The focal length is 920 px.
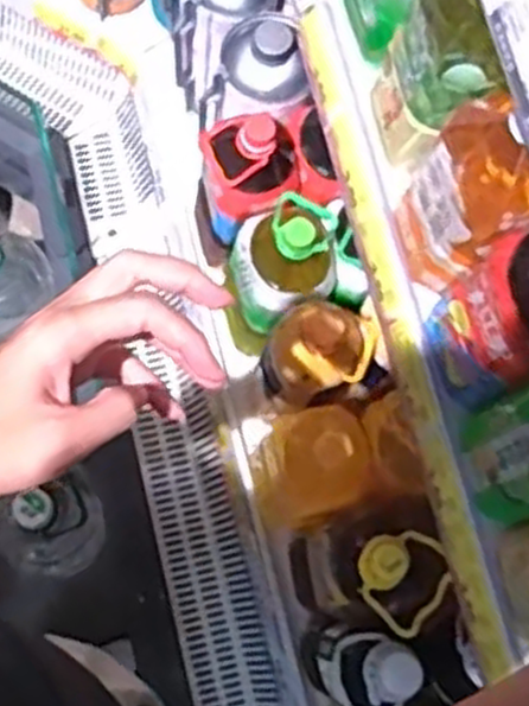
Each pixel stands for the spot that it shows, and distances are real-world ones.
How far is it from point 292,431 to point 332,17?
1.220 ft

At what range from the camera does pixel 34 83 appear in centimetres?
130.8

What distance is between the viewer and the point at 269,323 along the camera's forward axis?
3.166ft

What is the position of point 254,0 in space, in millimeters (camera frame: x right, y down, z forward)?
(-14, -382, 1023)

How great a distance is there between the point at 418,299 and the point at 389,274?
31 millimetres

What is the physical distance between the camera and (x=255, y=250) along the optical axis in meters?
0.924

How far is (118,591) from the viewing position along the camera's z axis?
4.705 ft

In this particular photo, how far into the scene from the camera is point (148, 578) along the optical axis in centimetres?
144.2

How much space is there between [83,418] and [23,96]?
3.197ft

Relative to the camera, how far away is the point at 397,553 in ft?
2.685

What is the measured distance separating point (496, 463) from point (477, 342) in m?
0.085

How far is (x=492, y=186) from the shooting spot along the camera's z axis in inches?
23.61

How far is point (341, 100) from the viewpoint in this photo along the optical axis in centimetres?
80.4

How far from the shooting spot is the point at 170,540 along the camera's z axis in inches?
46.47

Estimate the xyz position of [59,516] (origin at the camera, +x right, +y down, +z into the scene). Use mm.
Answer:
(-268, 214, 1173)

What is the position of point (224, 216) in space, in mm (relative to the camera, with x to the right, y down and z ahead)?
(-45, -143, 983)
